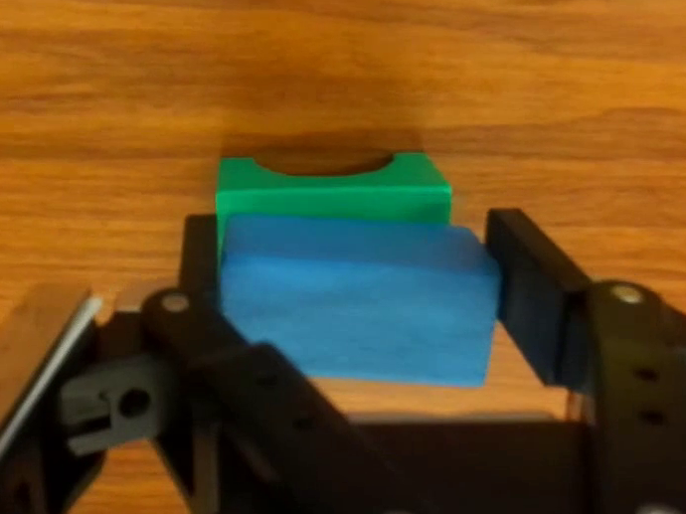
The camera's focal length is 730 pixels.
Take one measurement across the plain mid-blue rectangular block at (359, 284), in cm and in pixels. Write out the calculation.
Physical size ~ 3.9 cm
Edge pixels: (354, 378), (363, 220)
Size in the image = sqrt((363 - 354)**2 + (378 - 220)**2) = 158 px
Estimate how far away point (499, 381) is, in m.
0.237
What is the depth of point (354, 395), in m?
0.240
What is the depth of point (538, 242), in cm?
14.6
